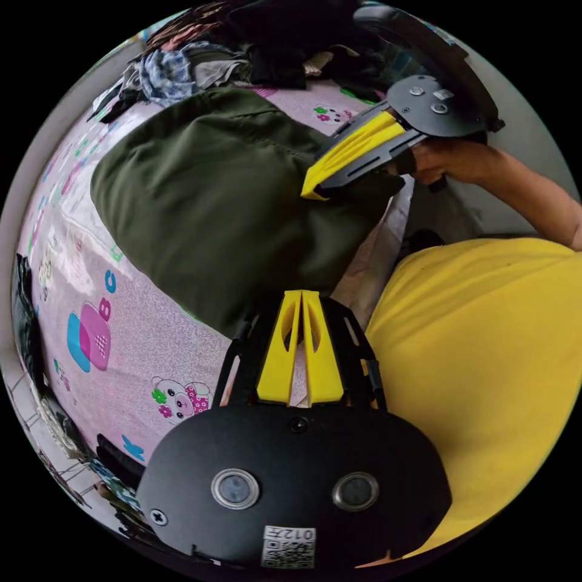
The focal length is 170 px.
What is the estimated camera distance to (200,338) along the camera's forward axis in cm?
26.1

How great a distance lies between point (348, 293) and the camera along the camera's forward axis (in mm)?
286

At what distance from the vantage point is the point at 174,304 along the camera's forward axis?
0.250 metres

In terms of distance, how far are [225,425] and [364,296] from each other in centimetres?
29.7

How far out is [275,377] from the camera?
0.224 ft

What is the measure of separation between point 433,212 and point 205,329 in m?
2.090

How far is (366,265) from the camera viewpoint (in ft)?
0.961

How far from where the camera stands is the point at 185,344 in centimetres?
25.7

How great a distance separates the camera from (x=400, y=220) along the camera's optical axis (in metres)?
0.312

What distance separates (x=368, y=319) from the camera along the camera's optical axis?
299 mm

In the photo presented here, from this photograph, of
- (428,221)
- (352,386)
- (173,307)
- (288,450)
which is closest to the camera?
(288,450)

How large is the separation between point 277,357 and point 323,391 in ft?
0.085

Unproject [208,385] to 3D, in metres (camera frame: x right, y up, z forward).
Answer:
(-0.154, -0.164, 0.266)

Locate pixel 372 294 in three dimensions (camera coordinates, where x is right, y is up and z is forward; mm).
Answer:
(150, 4, 301)

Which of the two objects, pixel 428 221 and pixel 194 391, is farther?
pixel 428 221

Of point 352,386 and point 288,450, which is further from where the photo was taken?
point 352,386

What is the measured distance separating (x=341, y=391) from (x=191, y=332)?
0.904 feet

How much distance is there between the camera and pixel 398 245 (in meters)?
0.312

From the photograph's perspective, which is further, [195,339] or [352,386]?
[195,339]

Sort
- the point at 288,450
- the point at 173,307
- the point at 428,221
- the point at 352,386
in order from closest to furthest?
the point at 288,450, the point at 352,386, the point at 173,307, the point at 428,221

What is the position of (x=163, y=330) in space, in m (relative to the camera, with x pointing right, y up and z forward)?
(-0.232, -0.060, 0.250)

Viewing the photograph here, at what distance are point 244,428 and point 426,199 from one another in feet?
6.865

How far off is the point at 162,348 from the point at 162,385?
8.2 cm
